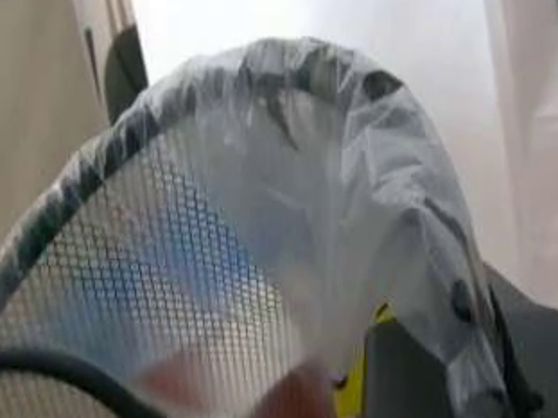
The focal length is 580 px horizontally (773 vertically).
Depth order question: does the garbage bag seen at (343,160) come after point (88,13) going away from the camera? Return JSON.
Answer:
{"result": false}
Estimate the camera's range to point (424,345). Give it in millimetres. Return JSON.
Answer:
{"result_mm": 109}
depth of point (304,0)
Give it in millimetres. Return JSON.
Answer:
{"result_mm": 625}
